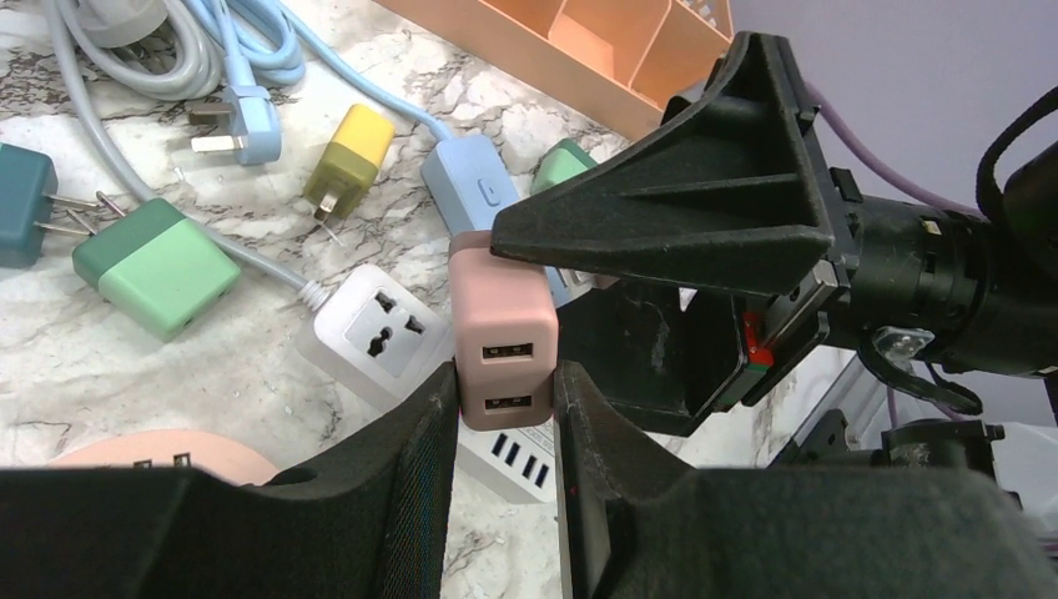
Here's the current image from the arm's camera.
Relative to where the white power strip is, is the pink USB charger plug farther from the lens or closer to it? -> Closer
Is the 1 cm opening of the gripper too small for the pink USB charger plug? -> Yep
